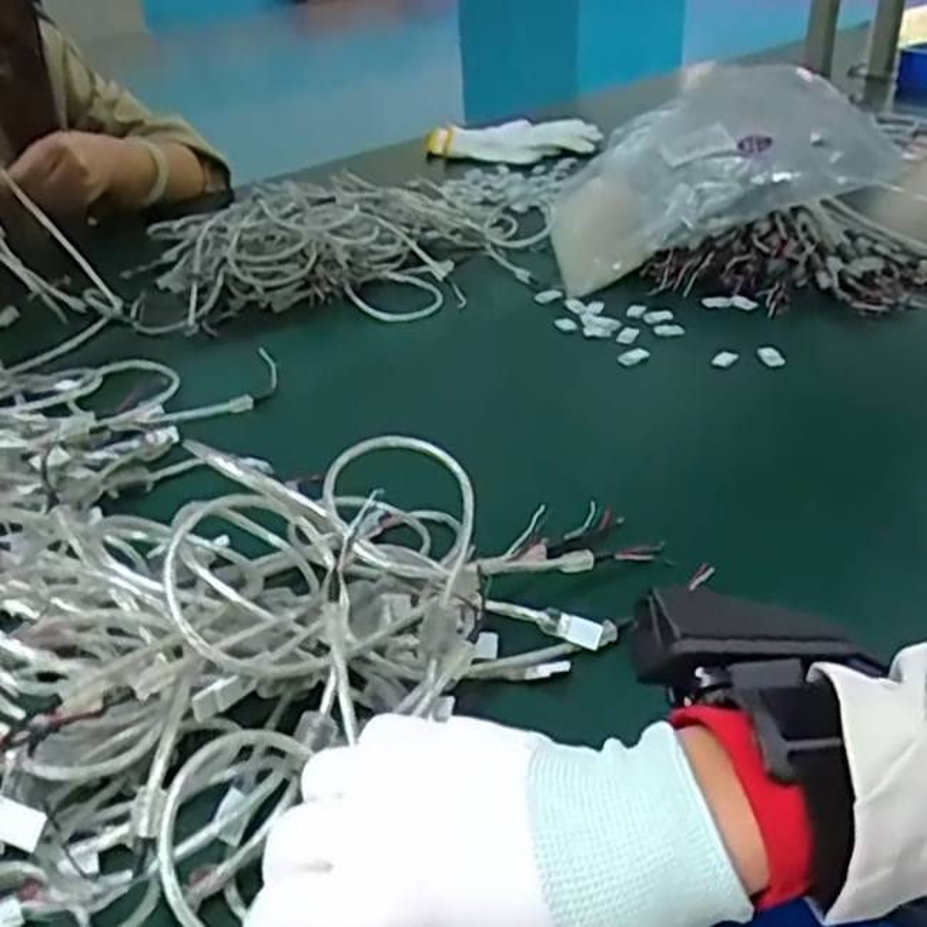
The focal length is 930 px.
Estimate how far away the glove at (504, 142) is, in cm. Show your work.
Opposite edges: (426, 144), (602, 140)
Actual span: about 23.1 cm
Span in pixels = sqrt((602 - 426)^2 + (144 - 140)^2) = 176 px
Distance from the camera = focal length * actual span / span in pixels = 930 * 23.1 / 176 = 122.1 cm
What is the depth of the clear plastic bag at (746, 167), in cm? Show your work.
Opposite edges: (550, 238), (871, 117)
Actual span: about 31.7 cm
Span in pixels = sqrt((871 - 550)^2 + (238 - 117)^2) = 343 px
Distance from the camera = focal length * actual span / span in pixels = 930 * 31.7 / 343 = 86.0 cm
